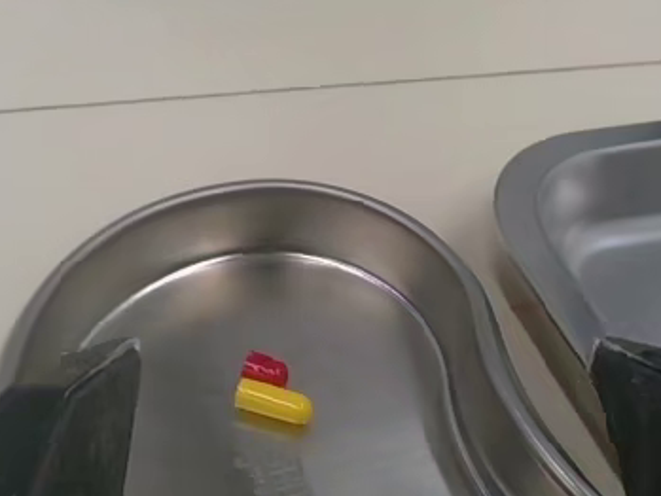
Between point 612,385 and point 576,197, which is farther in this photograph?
point 576,197

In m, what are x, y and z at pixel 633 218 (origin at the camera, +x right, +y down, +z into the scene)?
(0.100, -0.009, 0.250)

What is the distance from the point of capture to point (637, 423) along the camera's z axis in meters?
0.089

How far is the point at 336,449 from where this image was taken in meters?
0.171

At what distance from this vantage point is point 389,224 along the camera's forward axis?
21.5 centimetres

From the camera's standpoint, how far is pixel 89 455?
0.256 feet

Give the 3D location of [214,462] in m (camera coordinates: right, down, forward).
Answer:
(-0.026, 0.049, 0.167)

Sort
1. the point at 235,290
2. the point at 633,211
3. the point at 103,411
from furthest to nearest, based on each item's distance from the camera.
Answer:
the point at 633,211, the point at 235,290, the point at 103,411

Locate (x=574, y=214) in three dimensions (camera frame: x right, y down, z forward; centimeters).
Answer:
(7.6, -1.0, 23.8)

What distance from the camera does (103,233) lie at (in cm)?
18.8

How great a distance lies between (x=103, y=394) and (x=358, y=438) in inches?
3.86

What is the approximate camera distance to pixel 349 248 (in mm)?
213

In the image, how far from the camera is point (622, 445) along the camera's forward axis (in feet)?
0.310

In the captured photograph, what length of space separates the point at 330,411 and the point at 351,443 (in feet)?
0.033

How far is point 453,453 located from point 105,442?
0.105m

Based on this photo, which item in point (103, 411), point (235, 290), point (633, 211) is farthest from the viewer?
point (633, 211)

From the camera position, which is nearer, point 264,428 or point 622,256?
point 264,428

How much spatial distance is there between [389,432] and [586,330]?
5.3 cm

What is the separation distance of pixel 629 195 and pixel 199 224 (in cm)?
13.8

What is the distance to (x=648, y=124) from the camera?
244mm

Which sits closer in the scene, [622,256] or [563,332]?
[563,332]

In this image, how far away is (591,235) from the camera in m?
0.242

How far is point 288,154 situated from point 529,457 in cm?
13.9
